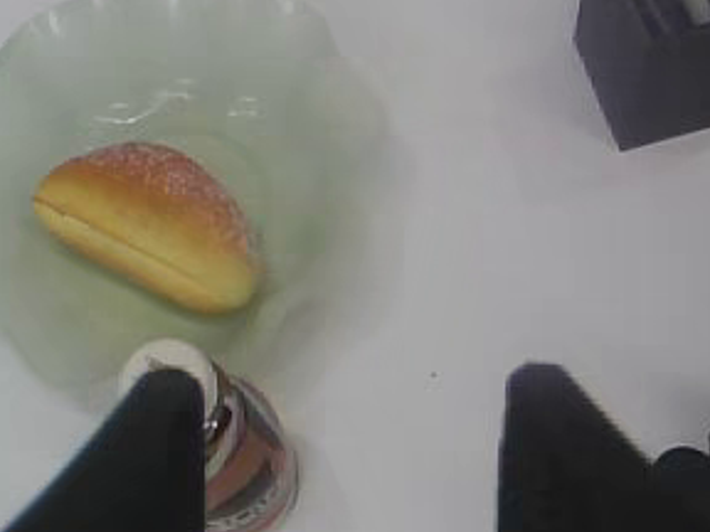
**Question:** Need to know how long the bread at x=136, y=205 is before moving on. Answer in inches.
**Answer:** approximately 4.2 inches

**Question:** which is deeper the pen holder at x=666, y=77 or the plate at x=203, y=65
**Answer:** the plate

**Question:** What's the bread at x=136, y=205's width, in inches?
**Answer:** approximately 2.4 inches

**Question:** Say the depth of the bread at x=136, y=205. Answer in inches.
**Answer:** approximately 21.7 inches

